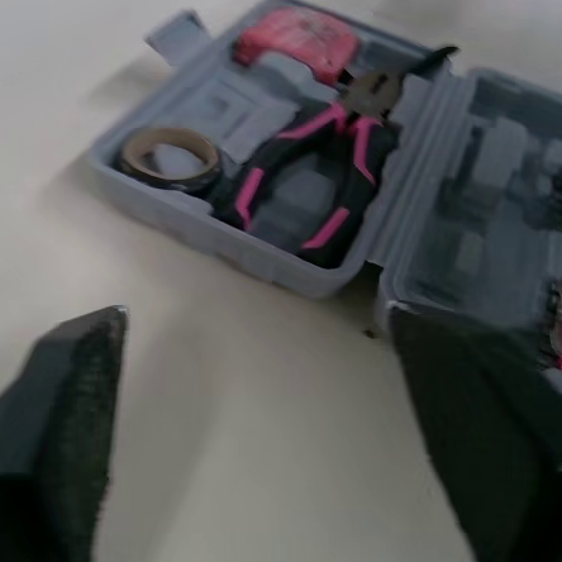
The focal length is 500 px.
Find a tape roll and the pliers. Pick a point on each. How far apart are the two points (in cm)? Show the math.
Tape roll: at (139, 146), depth ≈ 20.7 cm
Pliers: at (356, 114), depth ≈ 23.5 cm
Difference across the image ≈ 10.2 cm
Depth difference = 23.5 - 20.7 = 2.8 cm
Distance = √(difference across the image² + depth difference²) = √(10.2² + 2.8²) = 10.6 cm
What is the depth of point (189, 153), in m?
0.210
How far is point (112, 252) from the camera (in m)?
0.188
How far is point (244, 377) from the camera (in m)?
0.162
